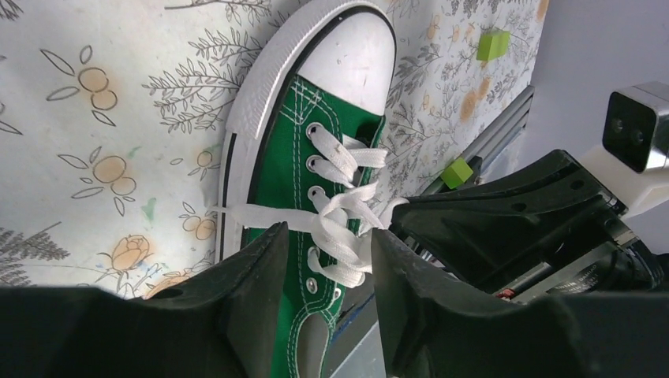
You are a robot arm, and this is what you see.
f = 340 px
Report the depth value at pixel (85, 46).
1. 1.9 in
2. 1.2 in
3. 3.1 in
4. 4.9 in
4. 4.9 in
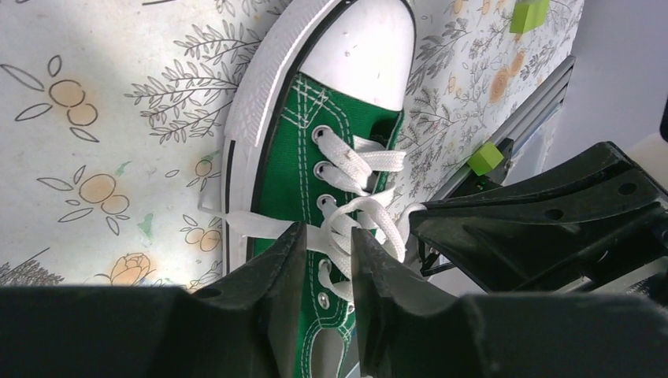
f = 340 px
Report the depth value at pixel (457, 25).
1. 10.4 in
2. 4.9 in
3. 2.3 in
1. 10.4 in
